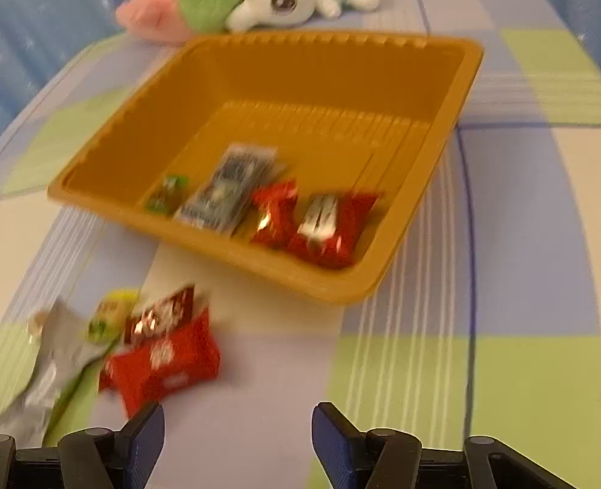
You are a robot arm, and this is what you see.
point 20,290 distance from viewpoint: 13.7 inches.
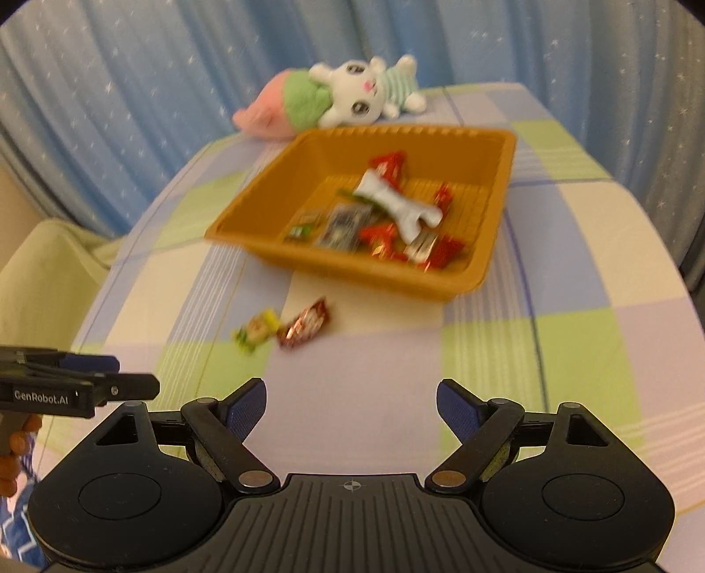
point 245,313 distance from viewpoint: 12.7 inches.
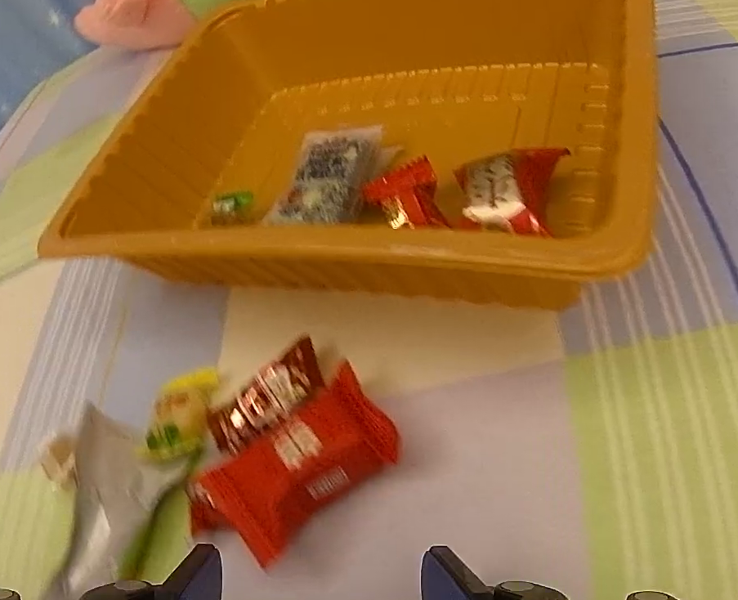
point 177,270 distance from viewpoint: 11.4 inches.
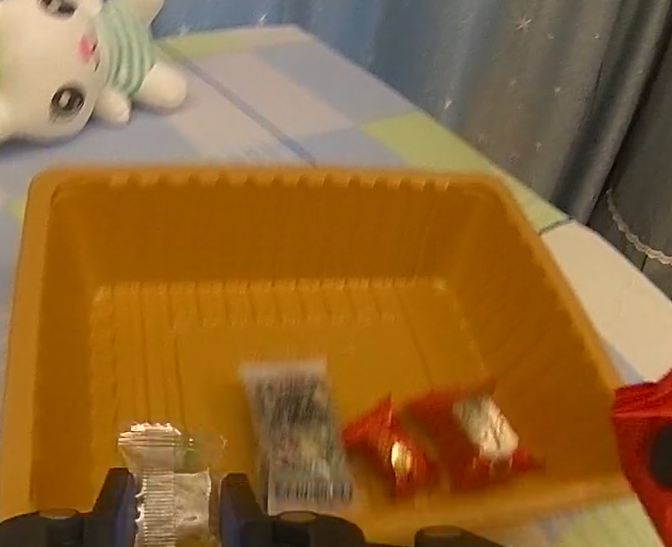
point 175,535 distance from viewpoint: 5.2 inches.
